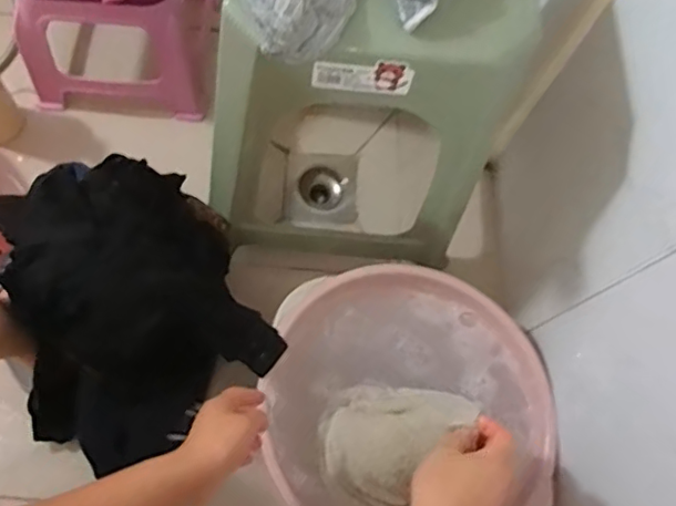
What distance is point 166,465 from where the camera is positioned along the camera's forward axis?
504 mm

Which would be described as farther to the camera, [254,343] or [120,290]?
[254,343]

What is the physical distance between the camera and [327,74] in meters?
0.562

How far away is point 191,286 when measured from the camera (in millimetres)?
739

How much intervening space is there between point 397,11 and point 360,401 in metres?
0.476

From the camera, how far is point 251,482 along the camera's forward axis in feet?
2.885

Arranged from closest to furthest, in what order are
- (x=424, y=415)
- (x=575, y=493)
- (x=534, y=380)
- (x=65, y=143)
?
(x=424, y=415), (x=575, y=493), (x=534, y=380), (x=65, y=143)

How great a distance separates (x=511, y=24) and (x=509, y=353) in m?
0.450

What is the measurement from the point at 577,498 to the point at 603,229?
1.007 feet

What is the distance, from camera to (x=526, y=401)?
32.88 inches

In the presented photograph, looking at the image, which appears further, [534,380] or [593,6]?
[534,380]

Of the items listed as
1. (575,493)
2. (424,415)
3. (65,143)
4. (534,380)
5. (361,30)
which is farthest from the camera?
(65,143)

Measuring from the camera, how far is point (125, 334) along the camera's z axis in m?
0.723

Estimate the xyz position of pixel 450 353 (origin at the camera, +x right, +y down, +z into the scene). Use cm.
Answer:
(14.8, 13.4, 87.3)

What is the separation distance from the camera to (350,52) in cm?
53.4

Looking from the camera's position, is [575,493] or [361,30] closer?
[361,30]

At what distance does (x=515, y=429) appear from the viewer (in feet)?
2.719

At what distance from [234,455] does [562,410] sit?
0.466 meters

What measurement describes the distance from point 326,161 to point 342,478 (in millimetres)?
540

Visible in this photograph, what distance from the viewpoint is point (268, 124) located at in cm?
104.3

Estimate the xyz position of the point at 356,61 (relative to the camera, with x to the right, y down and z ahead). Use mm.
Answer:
(15, -170, 538)

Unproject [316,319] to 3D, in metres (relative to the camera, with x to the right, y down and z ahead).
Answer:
(-0.031, 0.085, 0.816)

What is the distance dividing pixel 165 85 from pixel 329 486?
2.173 ft
